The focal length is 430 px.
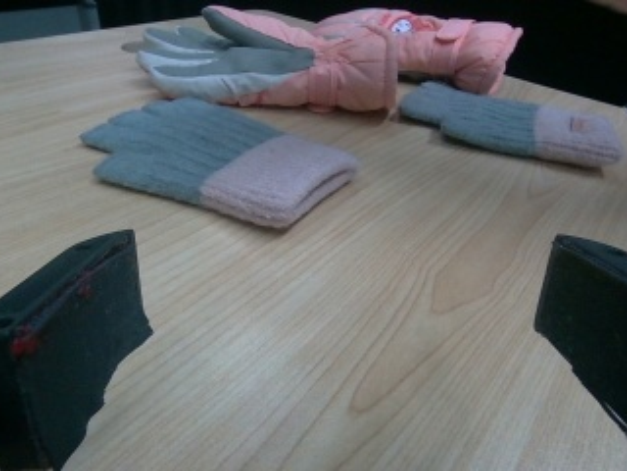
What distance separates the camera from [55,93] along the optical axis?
12.53 inches

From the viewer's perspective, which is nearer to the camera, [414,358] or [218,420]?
[218,420]

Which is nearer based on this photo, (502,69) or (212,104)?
(212,104)

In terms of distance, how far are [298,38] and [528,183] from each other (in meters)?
0.207

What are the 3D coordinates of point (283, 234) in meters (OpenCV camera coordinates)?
(-0.015, 0.000, 0.208)

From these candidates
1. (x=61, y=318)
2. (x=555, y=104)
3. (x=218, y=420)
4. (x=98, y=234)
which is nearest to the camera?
(x=61, y=318)

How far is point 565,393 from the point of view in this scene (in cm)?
15.2

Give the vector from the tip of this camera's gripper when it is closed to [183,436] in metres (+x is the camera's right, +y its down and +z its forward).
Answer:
(-0.045, 0.052, 0.011)

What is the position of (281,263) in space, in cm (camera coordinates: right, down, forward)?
(-1.5, 1.3, 19.1)

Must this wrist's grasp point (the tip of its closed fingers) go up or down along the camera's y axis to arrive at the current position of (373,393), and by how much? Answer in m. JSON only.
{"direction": "down", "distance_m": 0.046}

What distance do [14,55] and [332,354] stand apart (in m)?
0.411

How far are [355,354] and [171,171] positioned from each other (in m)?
0.139

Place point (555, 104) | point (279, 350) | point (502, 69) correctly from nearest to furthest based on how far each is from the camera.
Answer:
point (279, 350), point (502, 69), point (555, 104)

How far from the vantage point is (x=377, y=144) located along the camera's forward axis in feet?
0.978

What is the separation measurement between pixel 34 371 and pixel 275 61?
300 mm

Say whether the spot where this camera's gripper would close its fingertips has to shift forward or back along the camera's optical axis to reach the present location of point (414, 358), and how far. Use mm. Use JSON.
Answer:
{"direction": "forward", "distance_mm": 44}

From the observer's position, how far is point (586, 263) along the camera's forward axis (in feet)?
0.261

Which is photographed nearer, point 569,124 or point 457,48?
point 569,124

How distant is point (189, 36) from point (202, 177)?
8.16 inches

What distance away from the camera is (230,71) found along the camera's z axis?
31.3cm

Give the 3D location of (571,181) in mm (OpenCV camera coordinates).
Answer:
(168, -35, 282)

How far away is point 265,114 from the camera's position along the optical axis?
1.049ft

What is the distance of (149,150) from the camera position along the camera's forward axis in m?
0.243

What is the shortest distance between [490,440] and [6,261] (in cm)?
19.6

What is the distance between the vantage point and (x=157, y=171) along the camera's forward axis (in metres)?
0.225

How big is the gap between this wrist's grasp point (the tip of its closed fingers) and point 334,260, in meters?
0.083

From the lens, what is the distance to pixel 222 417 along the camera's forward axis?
13.1 cm
